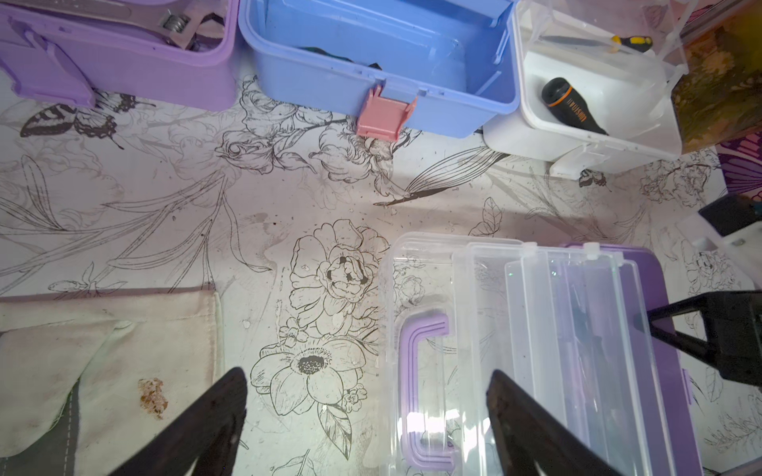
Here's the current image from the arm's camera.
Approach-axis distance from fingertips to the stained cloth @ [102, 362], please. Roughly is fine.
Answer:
~3 in
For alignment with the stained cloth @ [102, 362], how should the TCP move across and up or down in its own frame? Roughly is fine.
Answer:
left: 8 in and down: 3 in
